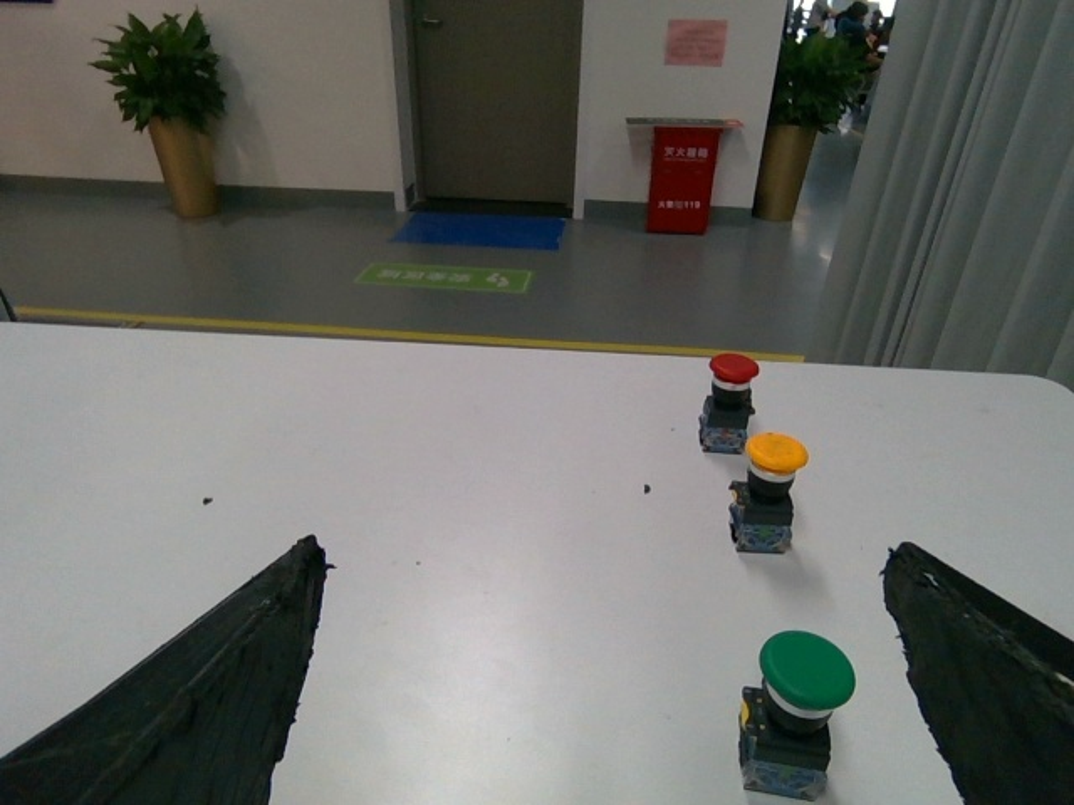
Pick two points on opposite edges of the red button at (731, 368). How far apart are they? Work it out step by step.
Actual span ≈ 3.5 cm
Opposite edges: (712, 368), (759, 368)
Span in the image = 759 − 712 = 47 px
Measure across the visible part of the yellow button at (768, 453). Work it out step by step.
Actual span ≈ 3.6 cm
Opposite edges: (747, 453), (808, 453)
Span in the image = 808 − 747 = 61 px
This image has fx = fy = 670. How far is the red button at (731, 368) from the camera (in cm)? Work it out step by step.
Distance = focal length × actual span / span in the image = 670 × 3.5 / 47 = 49.9 cm
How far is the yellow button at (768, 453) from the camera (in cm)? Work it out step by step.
Distance = focal length × actual span / span in the image = 670 × 3.6 / 61 = 39.5 cm
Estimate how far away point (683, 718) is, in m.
0.333
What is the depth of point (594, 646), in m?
0.370
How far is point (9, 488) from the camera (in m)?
0.485
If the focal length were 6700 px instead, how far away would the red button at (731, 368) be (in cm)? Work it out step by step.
Distance = focal length × actual span / span in the image = 6700 × 3.5 / 47 = 498.9 cm
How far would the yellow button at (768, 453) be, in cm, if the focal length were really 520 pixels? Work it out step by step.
Distance = focal length × actual span / span in the image = 520 × 3.6 / 61 = 30.7 cm
